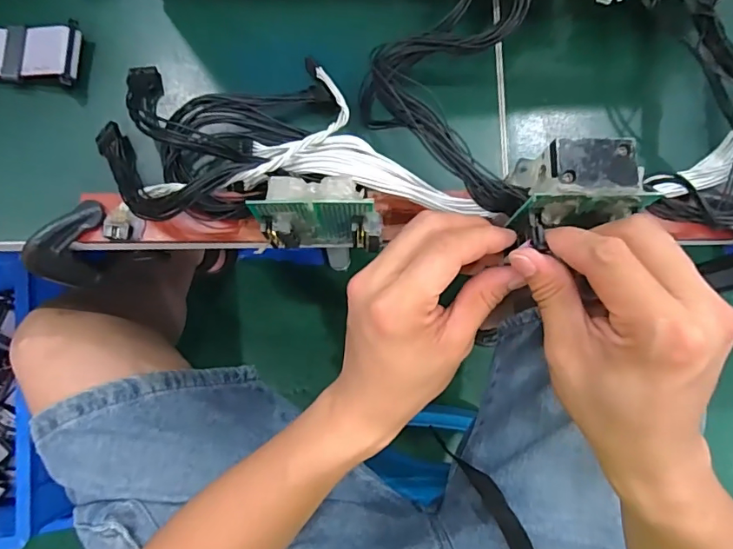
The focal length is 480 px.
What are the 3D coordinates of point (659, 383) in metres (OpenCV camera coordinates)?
(0.124, 0.046, 0.203)

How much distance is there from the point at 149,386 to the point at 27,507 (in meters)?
0.33

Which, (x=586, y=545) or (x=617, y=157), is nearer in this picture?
(x=617, y=157)

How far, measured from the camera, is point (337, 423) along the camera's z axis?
0.935ft

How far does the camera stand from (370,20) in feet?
1.19

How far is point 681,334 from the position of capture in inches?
7.70

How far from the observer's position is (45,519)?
0.58 metres

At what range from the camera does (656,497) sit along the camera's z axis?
0.24m

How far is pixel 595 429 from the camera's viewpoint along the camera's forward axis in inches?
9.15

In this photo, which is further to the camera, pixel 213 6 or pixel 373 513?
pixel 373 513

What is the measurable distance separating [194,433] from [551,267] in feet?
1.02

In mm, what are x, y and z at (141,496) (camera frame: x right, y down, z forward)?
(-175, 173, 368)

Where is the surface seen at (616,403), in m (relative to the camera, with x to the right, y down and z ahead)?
(0.112, 0.058, 0.216)

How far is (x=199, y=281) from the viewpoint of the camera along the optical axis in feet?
3.24

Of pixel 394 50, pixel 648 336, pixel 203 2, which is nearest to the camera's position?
pixel 648 336

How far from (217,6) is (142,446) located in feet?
1.09

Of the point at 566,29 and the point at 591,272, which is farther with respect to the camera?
the point at 566,29

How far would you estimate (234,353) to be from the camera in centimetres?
106.8

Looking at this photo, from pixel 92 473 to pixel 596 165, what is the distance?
0.41m

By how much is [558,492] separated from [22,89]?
1.754 ft

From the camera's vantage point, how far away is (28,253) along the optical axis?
284 millimetres

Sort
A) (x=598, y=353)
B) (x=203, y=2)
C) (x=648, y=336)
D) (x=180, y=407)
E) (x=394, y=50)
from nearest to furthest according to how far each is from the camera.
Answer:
1. (x=648, y=336)
2. (x=598, y=353)
3. (x=394, y=50)
4. (x=203, y=2)
5. (x=180, y=407)

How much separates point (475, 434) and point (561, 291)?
1.018 feet
